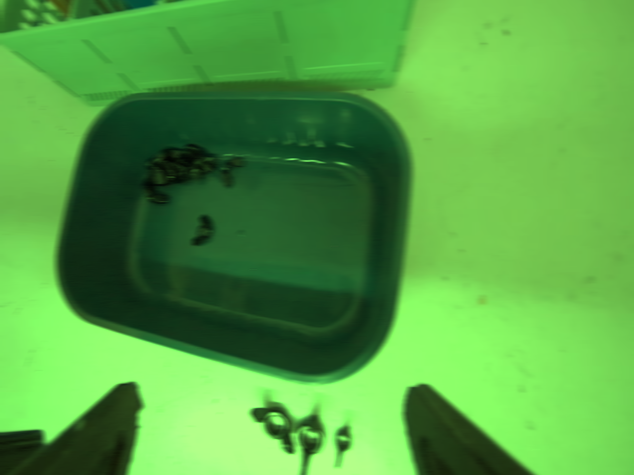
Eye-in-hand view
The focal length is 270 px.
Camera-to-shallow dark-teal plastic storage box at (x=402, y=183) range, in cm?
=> 15.7
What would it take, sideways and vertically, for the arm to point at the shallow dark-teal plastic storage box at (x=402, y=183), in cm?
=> right 7.0, then up 4.7
